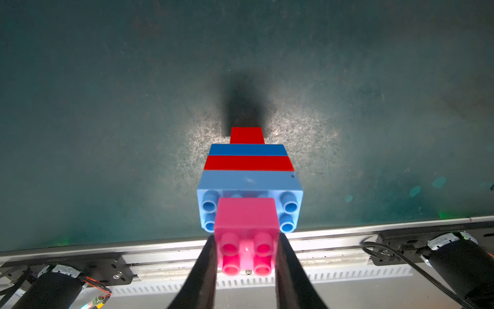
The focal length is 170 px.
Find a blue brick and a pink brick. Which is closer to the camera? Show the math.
Blue brick: at (220, 149), depth ≈ 12.8 cm
Pink brick: at (246, 222), depth ≈ 8.2 cm
Compare the depths: 8.2 < 12.8
Answer: pink brick
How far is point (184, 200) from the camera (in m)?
0.228
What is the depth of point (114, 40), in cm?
15.0
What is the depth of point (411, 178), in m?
0.212
